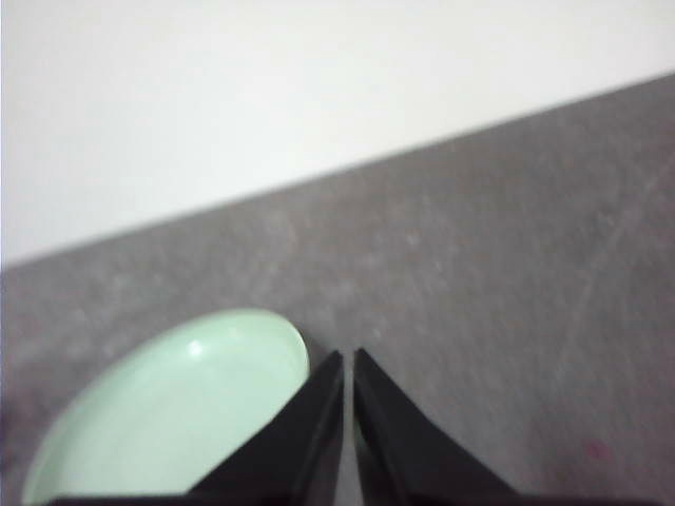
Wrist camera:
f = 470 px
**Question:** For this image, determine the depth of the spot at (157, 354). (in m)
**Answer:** 0.413

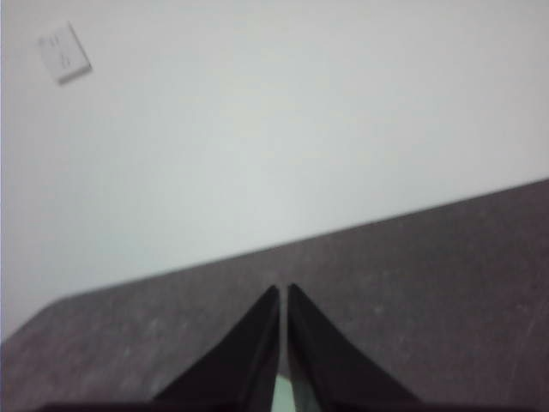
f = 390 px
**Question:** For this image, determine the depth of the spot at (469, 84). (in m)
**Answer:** 0.661

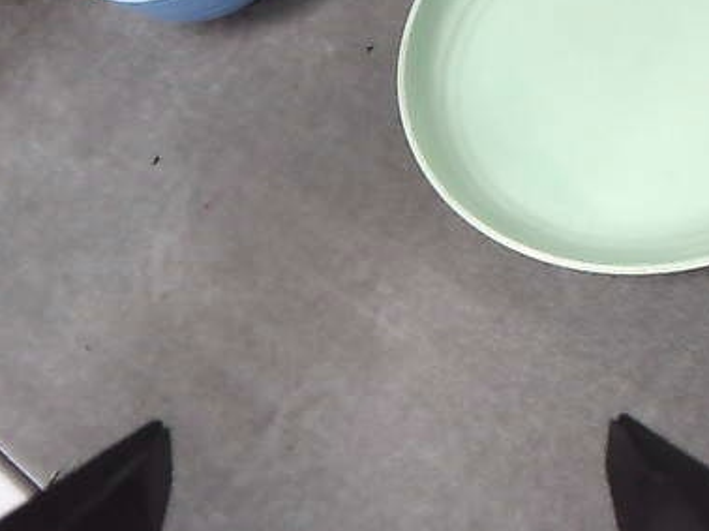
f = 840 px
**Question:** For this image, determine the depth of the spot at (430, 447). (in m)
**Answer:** 0.334

